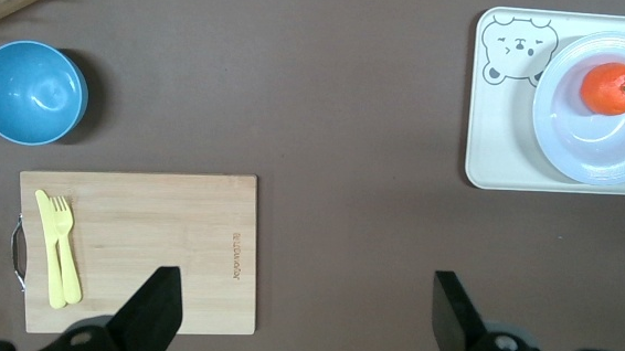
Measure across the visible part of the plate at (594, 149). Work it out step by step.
True size ~ 22.6 cm
Edges: (605, 33), (605, 184)
Size in the image = 184 - 33 = 151 px
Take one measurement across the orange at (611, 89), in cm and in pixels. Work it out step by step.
True size ~ 7.3 cm
Edges: (611, 63), (611, 115)
Size in the image = 115 - 63 = 52 px
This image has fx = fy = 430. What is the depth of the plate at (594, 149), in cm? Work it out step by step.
Distance = focal length * true size / size in the image = 430 * 22.6 / 151 = 64.4 cm
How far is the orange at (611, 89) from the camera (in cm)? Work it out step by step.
Distance = focal length * true size / size in the image = 430 * 7.3 / 52 = 60.4 cm
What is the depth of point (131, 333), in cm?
11.5
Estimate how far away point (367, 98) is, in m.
0.624
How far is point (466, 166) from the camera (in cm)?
63.3
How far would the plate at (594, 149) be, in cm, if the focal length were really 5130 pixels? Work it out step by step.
Distance = focal length * true size / size in the image = 5130 * 22.6 / 151 = 767.8 cm
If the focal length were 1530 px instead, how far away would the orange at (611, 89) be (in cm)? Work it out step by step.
Distance = focal length * true size / size in the image = 1530 * 7.3 / 52 = 214.8 cm
